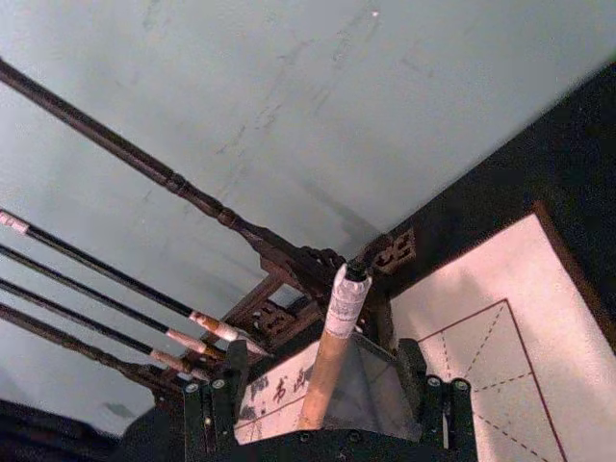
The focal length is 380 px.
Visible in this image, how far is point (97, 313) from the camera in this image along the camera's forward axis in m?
0.573

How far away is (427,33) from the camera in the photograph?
0.279 meters

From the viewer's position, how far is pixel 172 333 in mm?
342

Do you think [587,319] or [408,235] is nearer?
[587,319]

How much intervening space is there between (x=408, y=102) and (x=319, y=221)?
154mm

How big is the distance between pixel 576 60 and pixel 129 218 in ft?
1.470

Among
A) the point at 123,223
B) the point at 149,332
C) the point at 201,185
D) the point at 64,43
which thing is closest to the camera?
the point at 64,43

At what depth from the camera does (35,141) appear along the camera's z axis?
0.376 metres

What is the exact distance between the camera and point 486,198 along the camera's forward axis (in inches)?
12.05

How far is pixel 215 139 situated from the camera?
0.355m

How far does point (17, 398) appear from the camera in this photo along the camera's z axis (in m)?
0.812

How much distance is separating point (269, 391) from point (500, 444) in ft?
0.901

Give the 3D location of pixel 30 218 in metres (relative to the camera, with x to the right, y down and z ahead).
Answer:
(-0.329, -0.016, 0.449)

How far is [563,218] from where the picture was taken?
239 millimetres

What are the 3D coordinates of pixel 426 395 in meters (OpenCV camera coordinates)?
(0.044, 0.059, 0.136)

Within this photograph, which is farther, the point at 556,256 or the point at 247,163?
the point at 247,163

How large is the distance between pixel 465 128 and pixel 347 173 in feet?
0.362

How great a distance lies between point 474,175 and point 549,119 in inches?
2.71

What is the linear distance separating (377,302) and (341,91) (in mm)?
179

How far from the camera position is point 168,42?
0.301m

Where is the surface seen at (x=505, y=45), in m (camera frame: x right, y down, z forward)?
(0.149, -0.138, 0.279)

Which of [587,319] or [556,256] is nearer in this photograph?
[587,319]

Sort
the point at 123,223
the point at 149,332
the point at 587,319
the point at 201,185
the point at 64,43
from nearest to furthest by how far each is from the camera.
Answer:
the point at 587,319
the point at 64,43
the point at 201,185
the point at 123,223
the point at 149,332
